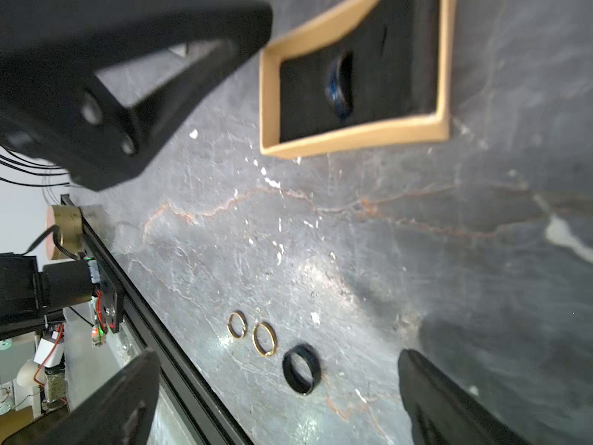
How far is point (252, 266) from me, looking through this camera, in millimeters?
Roughly 170 mm.
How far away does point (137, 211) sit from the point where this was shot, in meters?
Looks like 0.286 m.
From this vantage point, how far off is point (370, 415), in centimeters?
12.5 cm.
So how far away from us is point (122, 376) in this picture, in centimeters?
Somewhere near 7.4 cm.
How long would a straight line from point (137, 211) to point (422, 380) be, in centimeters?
Close to 31.3 cm.
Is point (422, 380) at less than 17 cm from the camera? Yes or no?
Yes
